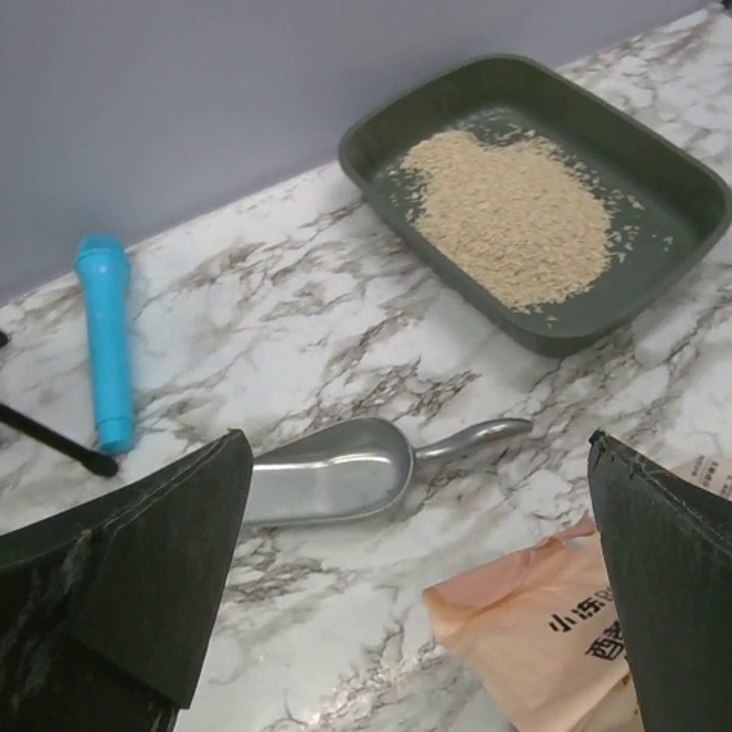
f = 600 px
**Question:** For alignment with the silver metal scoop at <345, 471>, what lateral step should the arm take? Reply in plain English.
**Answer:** The left/right gap between the gripper fingers and the silver metal scoop at <345, 471> measures 2.9 inches to the left.

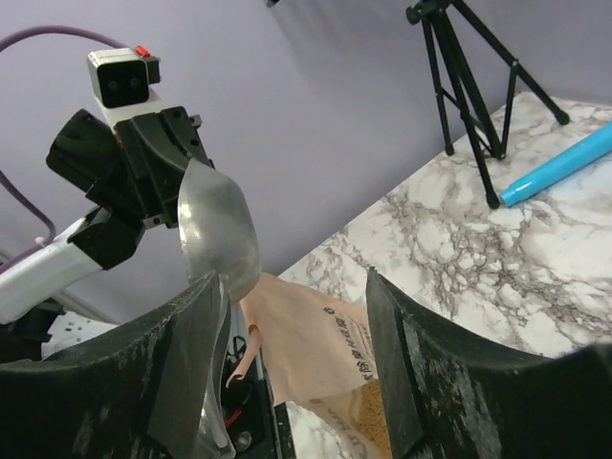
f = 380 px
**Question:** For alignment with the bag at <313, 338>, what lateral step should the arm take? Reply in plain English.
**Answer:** The left/right gap between the gripper fingers and the bag at <313, 338> measures 0.4 inches to the right.

